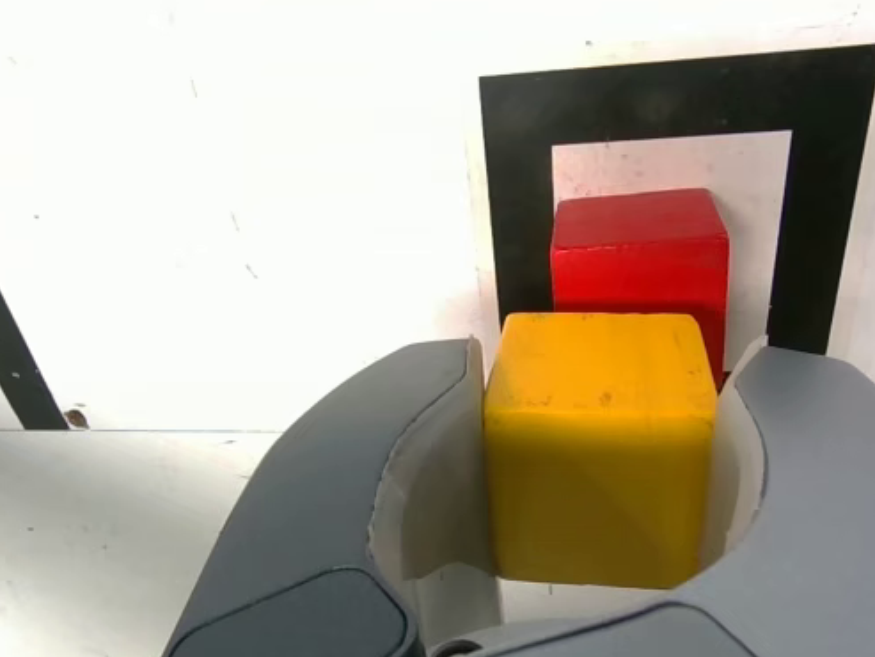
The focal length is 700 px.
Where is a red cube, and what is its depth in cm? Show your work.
Pixel: (648, 251)
Edge pixels: (553, 279), (727, 287)
Size in the image = sqrt((727 - 553)**2 + (287 - 279)**2) = 174 px
True size ~ 3.8 cm
Depth = focal length * true size / size in the image = 700 * 3.8 / 174 = 15.3 cm
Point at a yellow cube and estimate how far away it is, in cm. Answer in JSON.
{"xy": [600, 402], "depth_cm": 11.5}
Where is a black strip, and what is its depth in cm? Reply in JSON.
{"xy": [20, 379], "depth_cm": 25.3}
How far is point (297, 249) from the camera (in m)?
0.210
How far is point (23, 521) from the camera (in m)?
0.295
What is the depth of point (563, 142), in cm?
18.4
